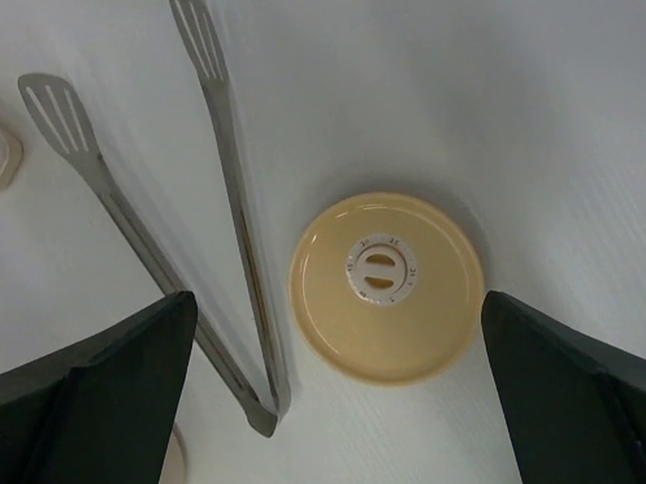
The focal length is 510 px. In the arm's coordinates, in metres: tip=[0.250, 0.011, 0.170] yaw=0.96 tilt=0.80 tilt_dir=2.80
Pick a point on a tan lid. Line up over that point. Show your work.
Tan lid: at (386, 288)
Where the gripper would land: (409, 244)
Error right in the picture ≈ -0.012 m
Error up in the picture ≈ -0.026 m
Picture right, in the arm's axes = (cos(yaw), sin(yaw)) = (cos(0.96), sin(0.96)) = (0.574, 0.819)
Picture up, in the arm's axes = (-sin(yaw), cos(yaw)) = (-0.819, 0.574)
Move = error right × picture right + error up × picture up = -0.012 × (0.574, 0.819) + (-0.026) × (-0.819, 0.574) = (0.014, -0.025) m
New position = tip + move = (0.250, 0.011) + (0.014, -0.025) = (0.264, -0.014) m
Length of the move = √(0.014² + (-0.025)²) = 0.029 m
Lined up already (within 0.02 m)? 0.029 ≥ 0.02, so no
